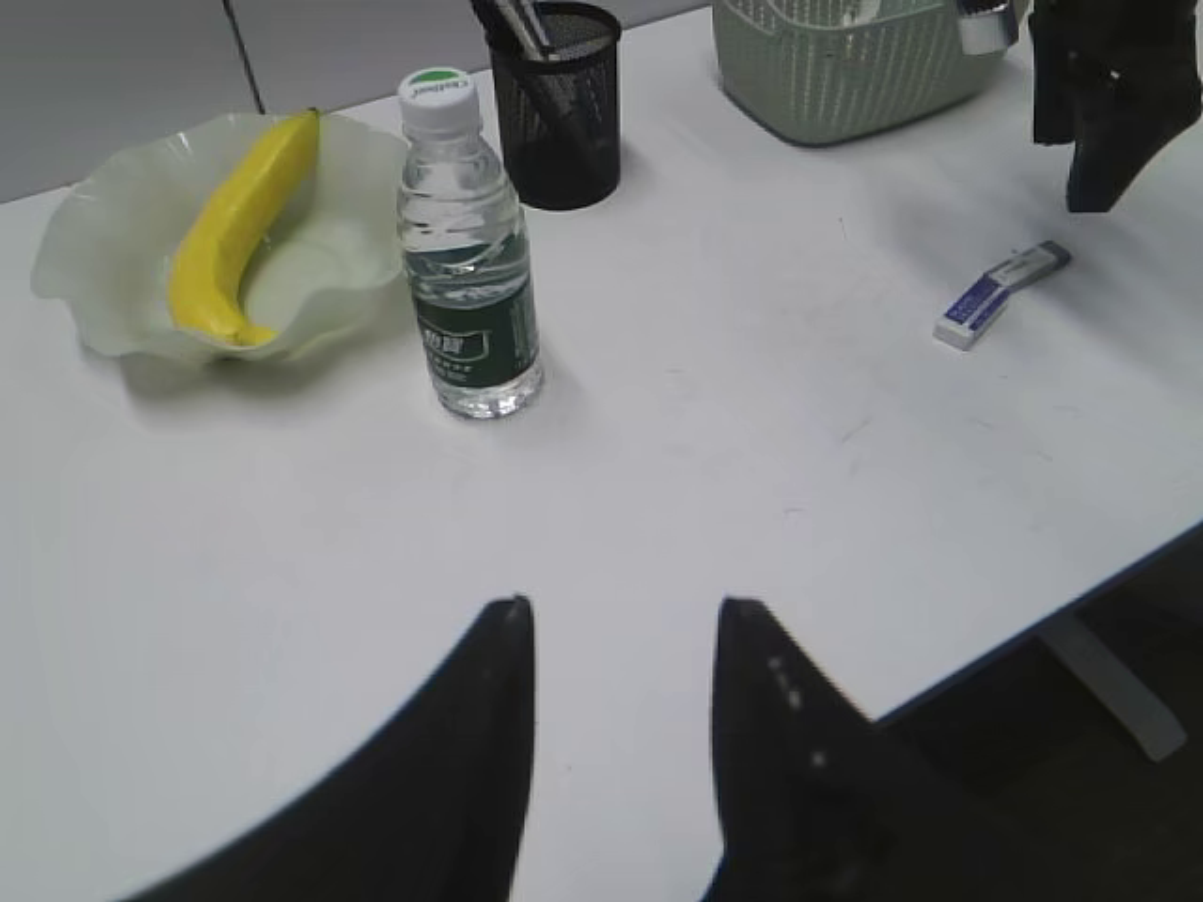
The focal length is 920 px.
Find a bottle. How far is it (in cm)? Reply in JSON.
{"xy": [461, 224], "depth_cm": 39.9}
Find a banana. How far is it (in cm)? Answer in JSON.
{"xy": [215, 252], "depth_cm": 52.4}
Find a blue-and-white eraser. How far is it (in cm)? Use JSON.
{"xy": [974, 311], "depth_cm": 50.9}
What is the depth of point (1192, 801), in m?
1.057
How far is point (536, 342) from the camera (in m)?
0.475
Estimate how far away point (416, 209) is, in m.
0.398
